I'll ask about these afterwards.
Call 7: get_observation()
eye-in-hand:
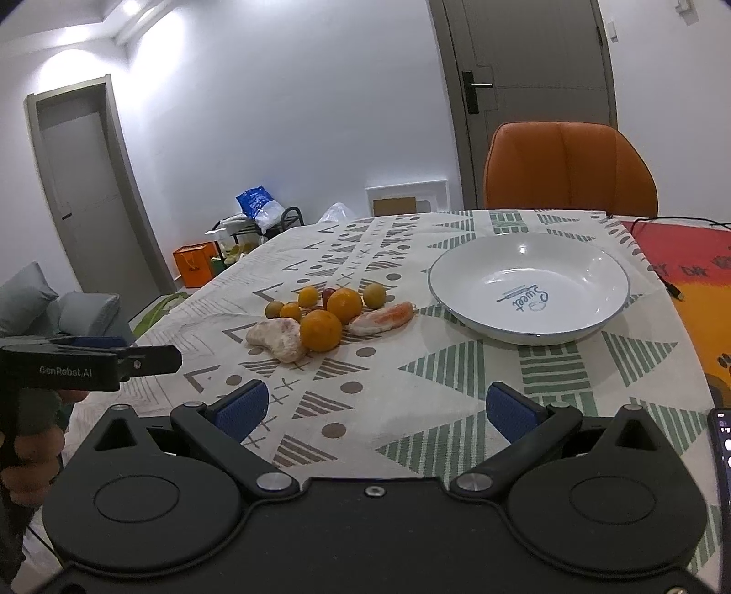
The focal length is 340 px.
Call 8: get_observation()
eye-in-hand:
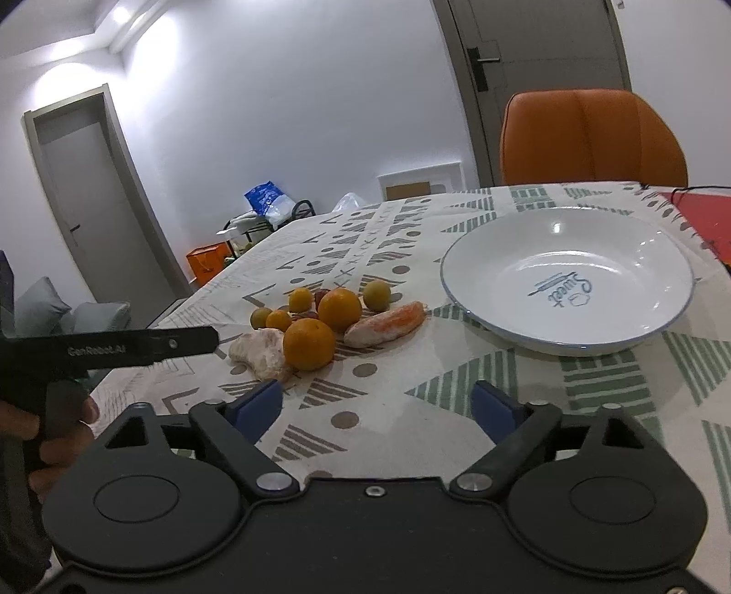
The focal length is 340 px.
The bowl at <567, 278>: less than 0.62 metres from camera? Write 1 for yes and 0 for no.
1
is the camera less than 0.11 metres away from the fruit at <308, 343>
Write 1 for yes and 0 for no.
0
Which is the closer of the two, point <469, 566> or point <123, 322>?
Point <469, 566>.
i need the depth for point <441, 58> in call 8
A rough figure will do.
About 1.32 metres.
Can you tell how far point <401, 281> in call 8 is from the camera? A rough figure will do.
About 0.34 metres.
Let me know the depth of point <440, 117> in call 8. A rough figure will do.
About 1.50 metres.
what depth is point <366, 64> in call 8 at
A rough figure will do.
About 1.44 metres.
